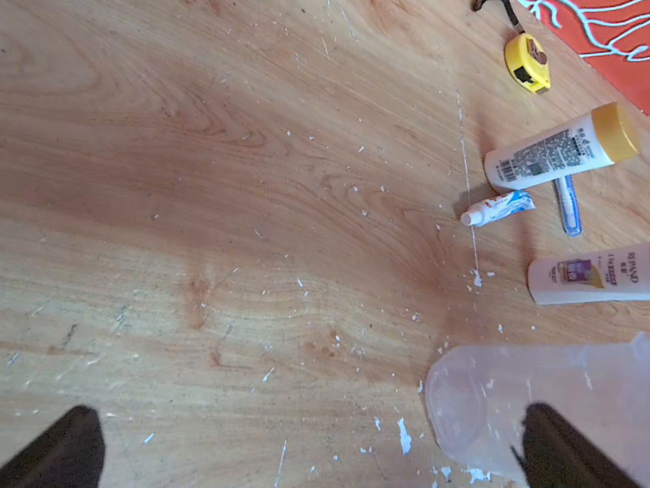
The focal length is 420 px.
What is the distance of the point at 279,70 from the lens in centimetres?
28.6

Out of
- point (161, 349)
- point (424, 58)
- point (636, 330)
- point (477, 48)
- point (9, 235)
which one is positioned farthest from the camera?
point (636, 330)

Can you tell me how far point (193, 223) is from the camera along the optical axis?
0.236 m

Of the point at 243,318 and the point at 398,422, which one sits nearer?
the point at 243,318

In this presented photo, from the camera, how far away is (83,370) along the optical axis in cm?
19.7

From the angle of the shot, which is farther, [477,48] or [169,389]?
[477,48]

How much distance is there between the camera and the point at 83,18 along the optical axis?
0.704 ft

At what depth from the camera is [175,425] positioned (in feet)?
0.714

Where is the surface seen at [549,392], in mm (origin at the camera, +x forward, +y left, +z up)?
(242, -120, -73)

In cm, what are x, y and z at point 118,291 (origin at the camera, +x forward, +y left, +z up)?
(20.9, 10.2, -2.1)

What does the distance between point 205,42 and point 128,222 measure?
119 mm

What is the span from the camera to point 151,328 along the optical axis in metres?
0.216

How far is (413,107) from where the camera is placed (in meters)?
0.363

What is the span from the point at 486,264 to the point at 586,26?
44.4 cm

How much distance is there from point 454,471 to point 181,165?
0.270 m

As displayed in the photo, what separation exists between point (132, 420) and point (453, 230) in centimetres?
27.3

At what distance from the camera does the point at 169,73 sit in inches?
9.37
